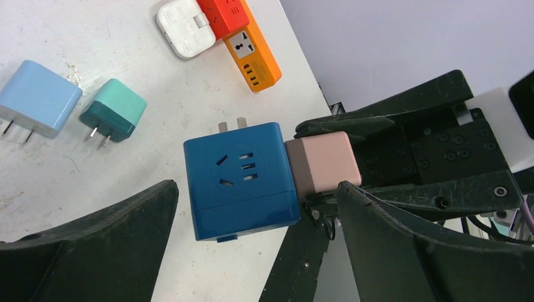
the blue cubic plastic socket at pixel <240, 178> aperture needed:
5.8 centimetres
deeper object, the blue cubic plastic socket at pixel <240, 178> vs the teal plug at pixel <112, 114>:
the teal plug
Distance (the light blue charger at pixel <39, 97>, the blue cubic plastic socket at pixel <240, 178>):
17.1 centimetres
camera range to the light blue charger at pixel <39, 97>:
20.1 centimetres
